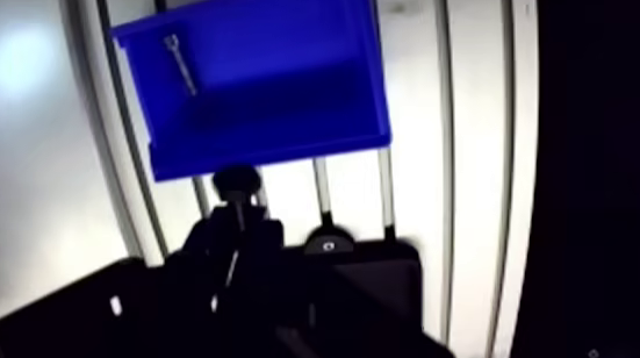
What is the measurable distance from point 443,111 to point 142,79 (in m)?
0.220

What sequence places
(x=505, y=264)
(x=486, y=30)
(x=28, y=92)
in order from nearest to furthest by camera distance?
1. (x=486, y=30)
2. (x=28, y=92)
3. (x=505, y=264)

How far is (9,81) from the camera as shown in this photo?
311 mm

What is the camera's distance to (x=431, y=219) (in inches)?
14.03

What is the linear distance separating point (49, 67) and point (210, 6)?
0.180 m

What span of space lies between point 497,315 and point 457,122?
0.671ft

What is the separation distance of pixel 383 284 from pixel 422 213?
7.3 cm

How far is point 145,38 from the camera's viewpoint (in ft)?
0.922

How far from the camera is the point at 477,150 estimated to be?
330mm

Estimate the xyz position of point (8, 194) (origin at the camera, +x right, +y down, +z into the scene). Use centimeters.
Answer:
(-30.5, 1.5, 35.8)

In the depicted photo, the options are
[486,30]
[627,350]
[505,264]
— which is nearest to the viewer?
[486,30]

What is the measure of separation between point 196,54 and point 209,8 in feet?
0.284

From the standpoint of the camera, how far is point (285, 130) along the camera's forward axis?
0.284 meters

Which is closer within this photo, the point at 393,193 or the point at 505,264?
the point at 393,193

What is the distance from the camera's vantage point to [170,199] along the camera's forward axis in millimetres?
361

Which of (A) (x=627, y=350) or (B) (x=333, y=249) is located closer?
(B) (x=333, y=249)

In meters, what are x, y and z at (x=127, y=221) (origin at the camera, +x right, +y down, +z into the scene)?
(-0.171, 0.038, 0.369)

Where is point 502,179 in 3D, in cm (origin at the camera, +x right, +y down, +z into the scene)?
(14.7, 0.0, 33.8)

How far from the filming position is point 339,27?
0.968ft

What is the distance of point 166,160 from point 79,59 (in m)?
0.124

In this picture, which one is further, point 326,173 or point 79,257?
point 79,257

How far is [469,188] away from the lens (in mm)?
343

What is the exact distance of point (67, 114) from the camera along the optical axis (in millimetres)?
322
